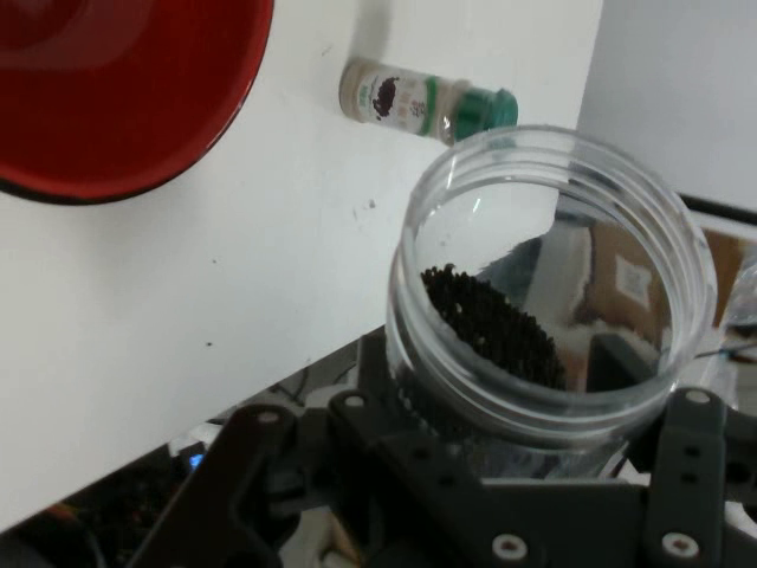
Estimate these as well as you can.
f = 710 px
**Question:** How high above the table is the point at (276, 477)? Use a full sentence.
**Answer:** Relative to the table, the height of the point at (276, 477) is 7.8 inches.

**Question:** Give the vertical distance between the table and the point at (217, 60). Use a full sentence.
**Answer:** The point at (217, 60) is 2.0 inches above the table.

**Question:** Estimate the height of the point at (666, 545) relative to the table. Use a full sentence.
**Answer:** Relative to the table, the height of the point at (666, 545) is 10.3 inches.

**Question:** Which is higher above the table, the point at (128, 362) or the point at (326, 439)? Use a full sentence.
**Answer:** The one that's higher is the point at (326, 439).

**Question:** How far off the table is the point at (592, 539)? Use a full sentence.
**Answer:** Measured up from the table, the point at (592, 539) is at 9.9 inches.

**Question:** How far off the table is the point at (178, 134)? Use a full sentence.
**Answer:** Relative to the table, the height of the point at (178, 134) is 2.2 inches.

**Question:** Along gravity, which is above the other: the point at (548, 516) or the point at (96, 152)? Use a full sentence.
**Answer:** Of the point at (548, 516) and the point at (96, 152), the point at (548, 516) is higher.

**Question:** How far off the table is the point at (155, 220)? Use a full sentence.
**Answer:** Relative to the table, the height of the point at (155, 220) is 0.0 inches.

